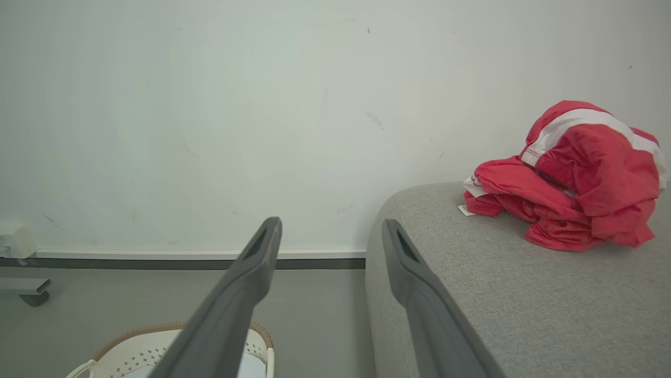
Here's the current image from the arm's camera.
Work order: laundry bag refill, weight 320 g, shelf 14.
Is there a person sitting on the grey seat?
No, nobody is sitting on it.

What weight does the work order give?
320 g

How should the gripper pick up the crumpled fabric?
Pinch a raised fold firmly and lift slowly so it doesn't snag or slip.

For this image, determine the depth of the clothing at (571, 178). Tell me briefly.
The clothing at (571, 178) sits 0.287 m from the camera.

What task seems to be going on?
Probably tidying up laundry.

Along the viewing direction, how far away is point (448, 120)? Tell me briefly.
Point (448, 120) sits 0.552 m from the camera.

